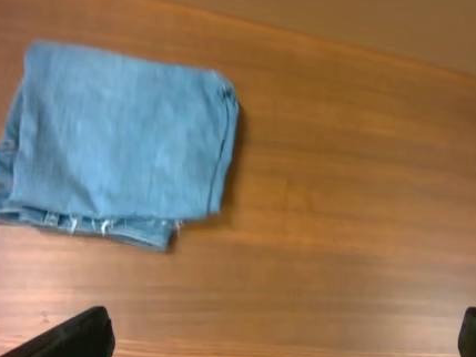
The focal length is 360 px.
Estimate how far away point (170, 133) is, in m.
0.445
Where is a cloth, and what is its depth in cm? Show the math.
Position in the image: (114, 149)
Opposite edges: (4, 127), (227, 169)
Size in the image = √((227 - 4)² + (169 - 127)²) = 227 px
True size ≈ 25.0 cm
Distance from the camera = focal length · true size / size in the image = 360 · 25.0 / 227 = 39.6 cm
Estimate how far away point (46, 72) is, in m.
0.417
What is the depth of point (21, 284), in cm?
37.7
